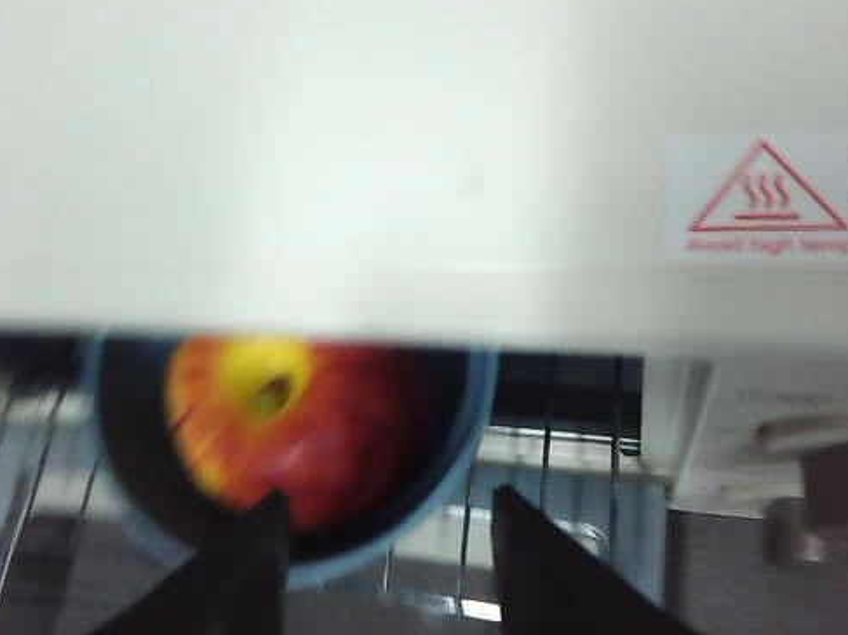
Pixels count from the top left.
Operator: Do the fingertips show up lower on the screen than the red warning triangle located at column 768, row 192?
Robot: Yes.
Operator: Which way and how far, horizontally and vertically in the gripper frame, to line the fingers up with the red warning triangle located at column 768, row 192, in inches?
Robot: Move 2.1 inches to the right and 1.9 inches up.
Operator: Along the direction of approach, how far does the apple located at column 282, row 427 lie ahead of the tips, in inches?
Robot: Estimated 3.3 inches.
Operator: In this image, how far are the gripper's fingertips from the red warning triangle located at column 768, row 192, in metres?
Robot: Approximately 0.073 metres.
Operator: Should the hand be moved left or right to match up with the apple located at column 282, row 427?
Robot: Left, judging by the image.
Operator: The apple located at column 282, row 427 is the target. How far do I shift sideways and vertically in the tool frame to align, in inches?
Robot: Aligning the claw with the apple located at column 282, row 427 in gripper coordinates takes 1.1 inches to the left and 1.2 inches down.
